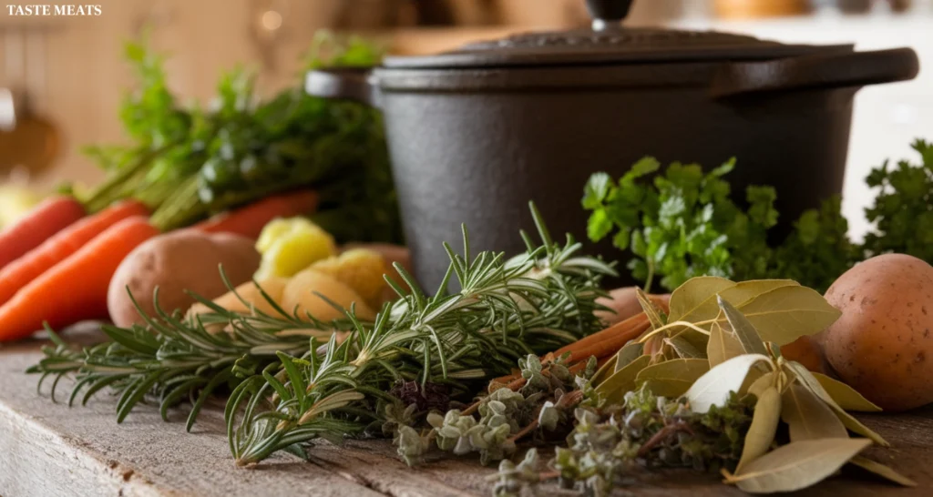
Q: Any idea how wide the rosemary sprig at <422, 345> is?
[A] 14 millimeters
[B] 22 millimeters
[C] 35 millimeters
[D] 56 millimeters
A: D
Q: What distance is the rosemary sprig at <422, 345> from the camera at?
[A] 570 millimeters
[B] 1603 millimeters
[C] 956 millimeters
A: A
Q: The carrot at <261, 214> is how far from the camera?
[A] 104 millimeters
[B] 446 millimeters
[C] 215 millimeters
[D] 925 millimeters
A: D
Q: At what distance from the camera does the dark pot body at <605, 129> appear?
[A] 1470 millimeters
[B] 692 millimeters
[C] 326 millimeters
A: B
